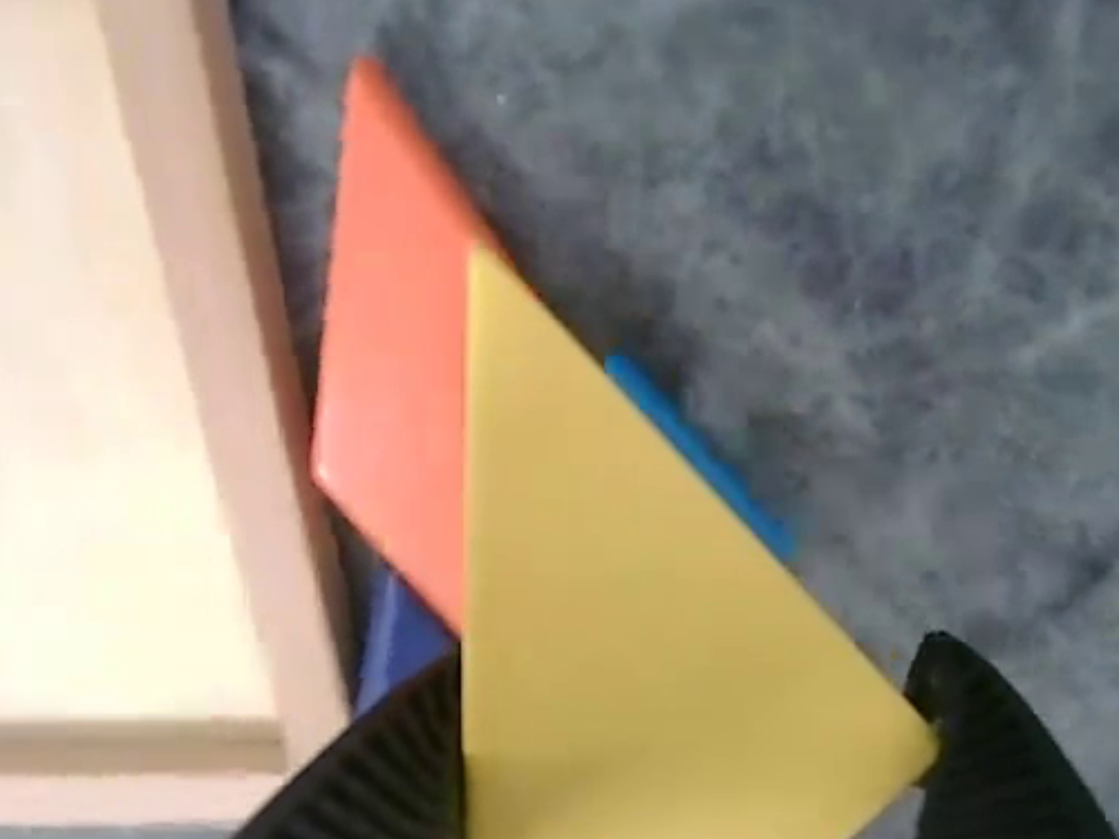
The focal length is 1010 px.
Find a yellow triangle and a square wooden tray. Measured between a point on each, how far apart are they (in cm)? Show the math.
Yellow triangle: at (621, 634), depth ≈ 10.6 cm
Square wooden tray: at (258, 410), depth ≈ 12.0 cm
Difference across the image ≈ 5.0 cm
Depth difference = 12.0 - 10.6 = 1.4 cm
Straight-line distance = sqrt(difference across the image^2 + depth difference^2) = sqrt(5.0^2 + 1.4^2) = 5.2 cm
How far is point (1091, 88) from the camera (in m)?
0.112
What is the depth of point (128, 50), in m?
0.103
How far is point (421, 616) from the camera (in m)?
0.133
